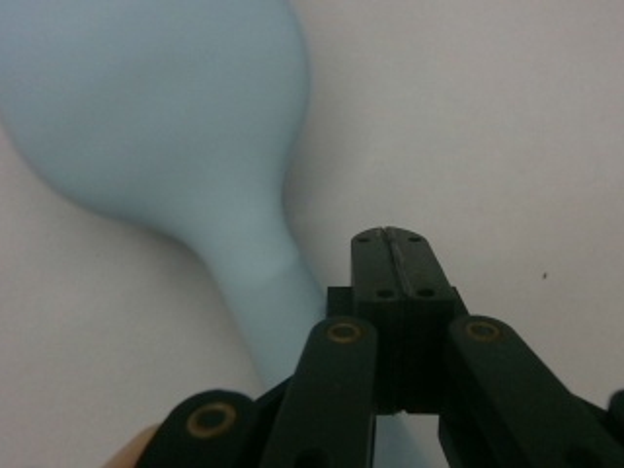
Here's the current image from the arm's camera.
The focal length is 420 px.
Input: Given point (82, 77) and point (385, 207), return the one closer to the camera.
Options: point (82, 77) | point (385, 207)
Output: point (82, 77)
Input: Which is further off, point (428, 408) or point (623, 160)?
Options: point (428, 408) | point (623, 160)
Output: point (623, 160)
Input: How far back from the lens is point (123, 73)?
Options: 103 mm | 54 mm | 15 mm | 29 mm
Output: 103 mm
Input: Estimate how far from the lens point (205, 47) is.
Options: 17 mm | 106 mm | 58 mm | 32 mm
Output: 106 mm
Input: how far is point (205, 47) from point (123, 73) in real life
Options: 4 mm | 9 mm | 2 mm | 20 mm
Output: 20 mm
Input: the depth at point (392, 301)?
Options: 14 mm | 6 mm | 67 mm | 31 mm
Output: 67 mm
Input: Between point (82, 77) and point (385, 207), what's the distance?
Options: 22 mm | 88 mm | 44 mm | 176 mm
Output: 88 mm
